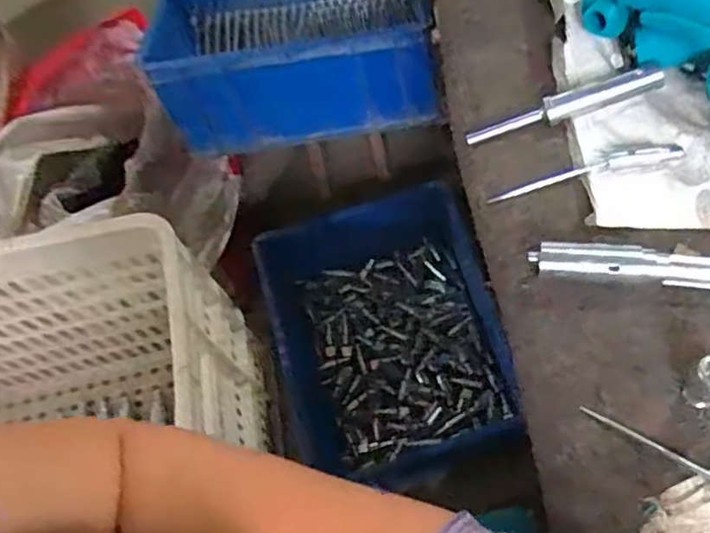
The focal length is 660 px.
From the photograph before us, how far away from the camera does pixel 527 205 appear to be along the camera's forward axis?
42.9 centimetres

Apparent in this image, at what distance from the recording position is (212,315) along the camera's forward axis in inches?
35.93

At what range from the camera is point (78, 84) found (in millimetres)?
1141

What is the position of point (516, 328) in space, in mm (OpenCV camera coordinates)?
(99, 37, 389)

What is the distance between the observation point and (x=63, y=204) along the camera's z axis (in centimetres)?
104.1

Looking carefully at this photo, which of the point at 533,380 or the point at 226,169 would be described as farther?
the point at 226,169

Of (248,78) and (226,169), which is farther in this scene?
(226,169)

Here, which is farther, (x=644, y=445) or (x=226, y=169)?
(x=226, y=169)

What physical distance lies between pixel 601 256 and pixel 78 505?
0.978 feet

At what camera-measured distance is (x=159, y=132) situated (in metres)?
1.14

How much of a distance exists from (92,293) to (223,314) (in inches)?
6.45

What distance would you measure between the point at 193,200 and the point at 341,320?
0.862 ft

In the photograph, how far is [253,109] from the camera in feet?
2.90

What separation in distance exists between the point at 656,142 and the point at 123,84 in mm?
903

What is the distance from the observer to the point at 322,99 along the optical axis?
2.869 ft

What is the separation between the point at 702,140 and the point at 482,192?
15.1cm

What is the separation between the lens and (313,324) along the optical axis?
1.05m

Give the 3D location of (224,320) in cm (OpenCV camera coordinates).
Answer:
(-16.3, 7.9, 94.6)

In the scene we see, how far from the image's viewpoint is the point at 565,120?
445 millimetres

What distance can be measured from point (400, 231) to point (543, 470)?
73.0cm

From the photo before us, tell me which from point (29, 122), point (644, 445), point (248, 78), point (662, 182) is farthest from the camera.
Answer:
point (29, 122)

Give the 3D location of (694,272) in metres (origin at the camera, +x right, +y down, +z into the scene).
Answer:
(0.202, 0.001, 0.363)

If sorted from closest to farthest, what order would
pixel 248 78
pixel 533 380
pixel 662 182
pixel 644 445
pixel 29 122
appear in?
pixel 644 445 → pixel 533 380 → pixel 662 182 → pixel 248 78 → pixel 29 122
